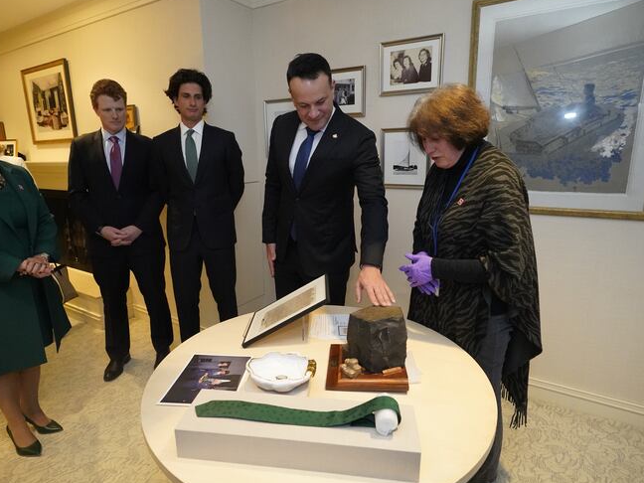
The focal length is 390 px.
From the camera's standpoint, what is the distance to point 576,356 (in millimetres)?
2170

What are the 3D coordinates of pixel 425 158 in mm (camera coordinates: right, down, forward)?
(629, -508, 2361)

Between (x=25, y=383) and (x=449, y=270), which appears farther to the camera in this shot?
(x=25, y=383)

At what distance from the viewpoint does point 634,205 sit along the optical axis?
1888 millimetres

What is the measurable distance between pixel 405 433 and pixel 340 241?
3.67 feet

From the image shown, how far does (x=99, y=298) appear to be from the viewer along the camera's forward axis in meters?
3.18

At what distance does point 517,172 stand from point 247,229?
2144 millimetres

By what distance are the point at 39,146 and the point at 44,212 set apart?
2.52m

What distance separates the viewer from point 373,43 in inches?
93.8

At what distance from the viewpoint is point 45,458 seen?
6.01 ft

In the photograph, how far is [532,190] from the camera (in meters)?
2.11

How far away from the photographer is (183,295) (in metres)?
2.33

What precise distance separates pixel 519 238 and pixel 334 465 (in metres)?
0.84

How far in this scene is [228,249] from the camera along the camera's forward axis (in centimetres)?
232

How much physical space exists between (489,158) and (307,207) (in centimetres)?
80

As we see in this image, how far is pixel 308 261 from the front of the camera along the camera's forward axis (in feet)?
5.99

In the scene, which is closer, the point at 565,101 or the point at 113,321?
the point at 565,101

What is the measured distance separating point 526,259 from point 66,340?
3.26 metres

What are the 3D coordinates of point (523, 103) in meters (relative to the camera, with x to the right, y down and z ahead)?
(1.05, -0.72, 2.04)

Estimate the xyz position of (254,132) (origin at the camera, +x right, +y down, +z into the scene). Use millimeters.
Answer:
(-523, -846, 2956)

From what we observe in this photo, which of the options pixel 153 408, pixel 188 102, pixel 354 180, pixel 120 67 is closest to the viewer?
pixel 153 408

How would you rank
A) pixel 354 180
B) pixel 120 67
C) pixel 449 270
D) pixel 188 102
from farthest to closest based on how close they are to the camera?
pixel 120 67, pixel 188 102, pixel 354 180, pixel 449 270

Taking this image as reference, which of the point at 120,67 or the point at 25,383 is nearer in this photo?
the point at 25,383
